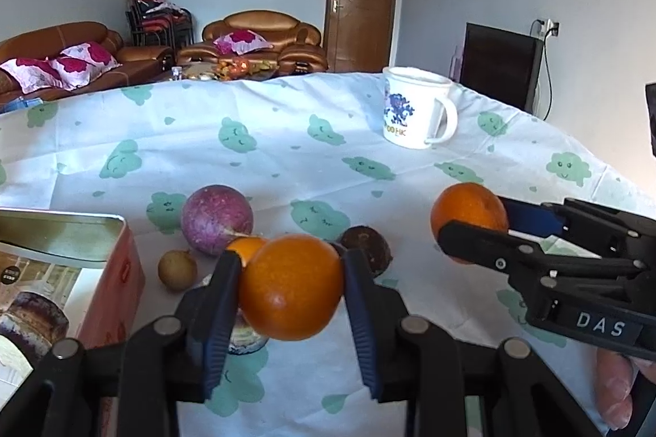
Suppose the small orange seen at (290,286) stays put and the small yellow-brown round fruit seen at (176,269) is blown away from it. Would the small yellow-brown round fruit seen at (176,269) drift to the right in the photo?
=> no
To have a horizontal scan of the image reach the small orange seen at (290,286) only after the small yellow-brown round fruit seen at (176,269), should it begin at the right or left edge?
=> left
